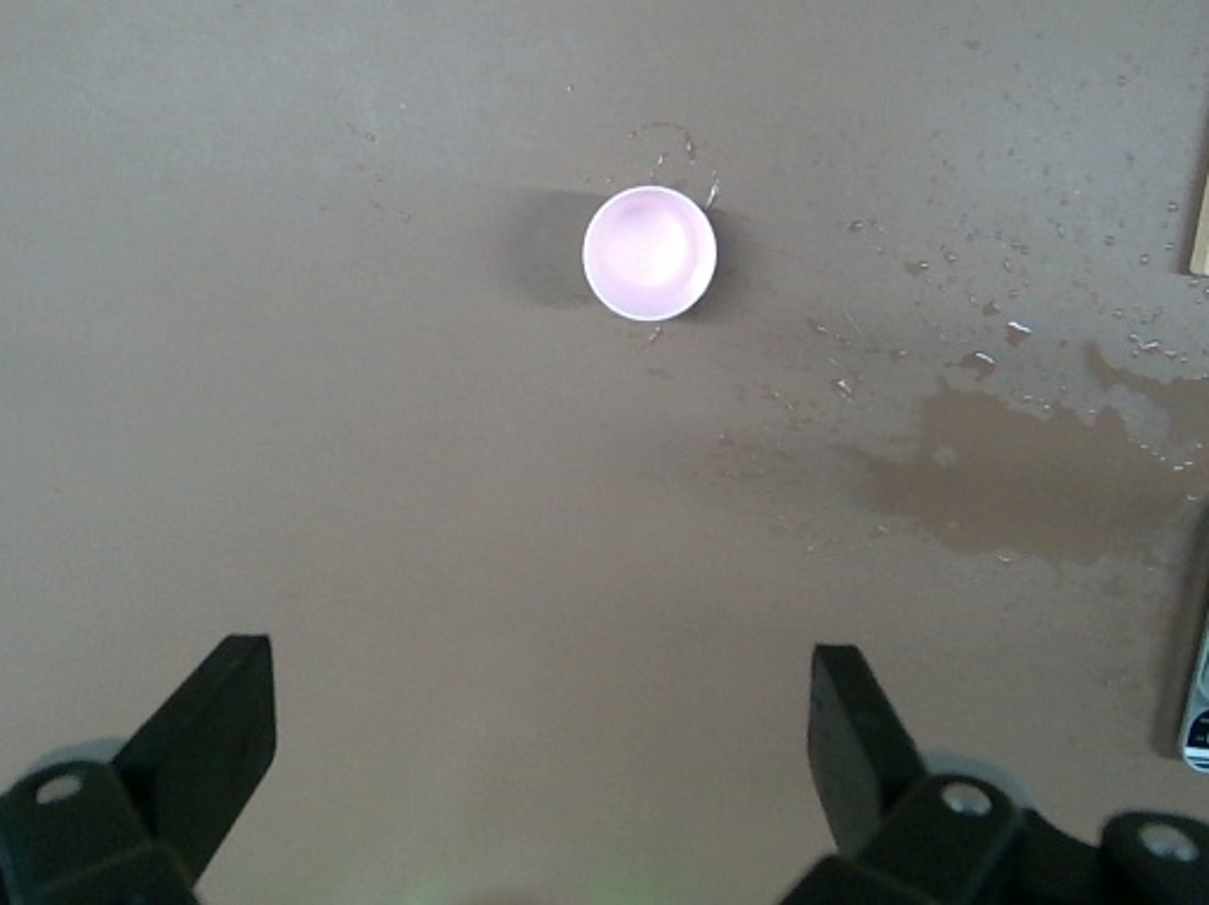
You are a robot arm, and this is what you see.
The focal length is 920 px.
[request] Does the pink cup at 649,243 surpass 20 cm in width?
[reply] no
